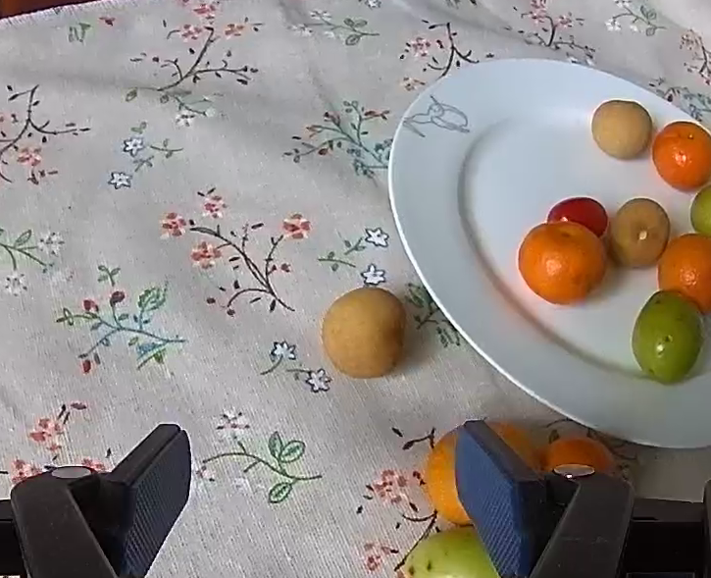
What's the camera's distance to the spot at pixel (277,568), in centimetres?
~20.1 cm
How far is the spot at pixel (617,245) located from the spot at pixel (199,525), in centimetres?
~19.0 cm
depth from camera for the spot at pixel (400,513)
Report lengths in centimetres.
~21.8 cm
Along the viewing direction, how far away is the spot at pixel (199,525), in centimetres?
~20.4 cm
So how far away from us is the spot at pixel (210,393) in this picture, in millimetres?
~230 mm
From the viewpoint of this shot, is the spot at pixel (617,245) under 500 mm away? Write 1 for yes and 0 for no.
1
